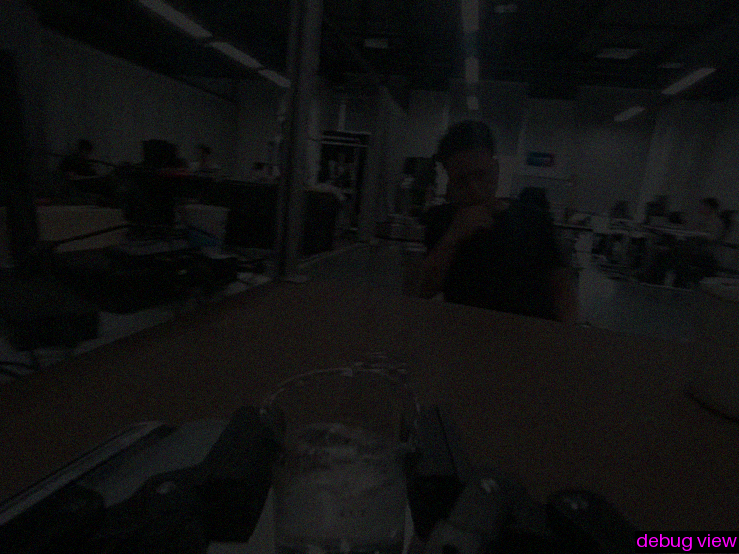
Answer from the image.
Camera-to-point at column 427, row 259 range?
roughly 1.40 m
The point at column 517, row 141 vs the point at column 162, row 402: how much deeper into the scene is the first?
roughly 6.08 m
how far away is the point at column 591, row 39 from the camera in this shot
roughly 5.85 m
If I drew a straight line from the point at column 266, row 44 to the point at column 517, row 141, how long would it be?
roughly 3.75 m
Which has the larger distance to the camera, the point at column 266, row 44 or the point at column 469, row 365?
the point at column 266, row 44
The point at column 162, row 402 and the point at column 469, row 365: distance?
roughly 0.34 m
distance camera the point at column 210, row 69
roughly 5.83 m
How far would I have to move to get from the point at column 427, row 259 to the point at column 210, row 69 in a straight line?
roughly 5.69 m
